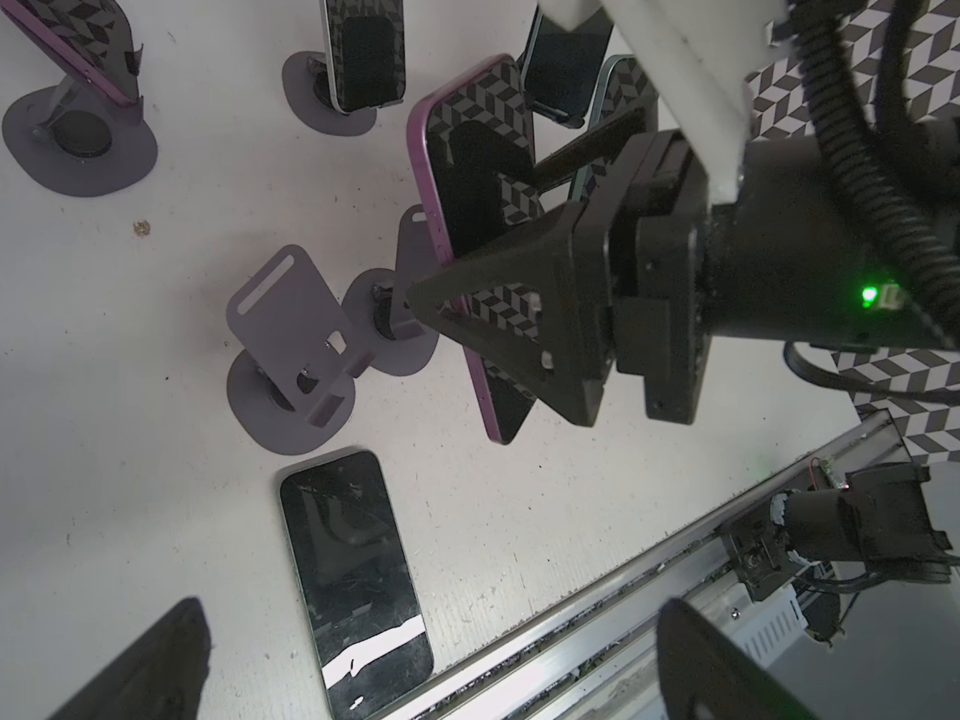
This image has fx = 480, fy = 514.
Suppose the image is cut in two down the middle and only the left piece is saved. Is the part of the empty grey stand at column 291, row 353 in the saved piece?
Yes
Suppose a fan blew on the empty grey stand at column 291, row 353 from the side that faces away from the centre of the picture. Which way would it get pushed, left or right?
Right
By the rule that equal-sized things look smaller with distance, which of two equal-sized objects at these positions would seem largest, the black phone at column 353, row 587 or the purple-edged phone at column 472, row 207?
The purple-edged phone
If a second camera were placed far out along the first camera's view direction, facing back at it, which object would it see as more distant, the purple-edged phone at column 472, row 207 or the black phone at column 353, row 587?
The purple-edged phone
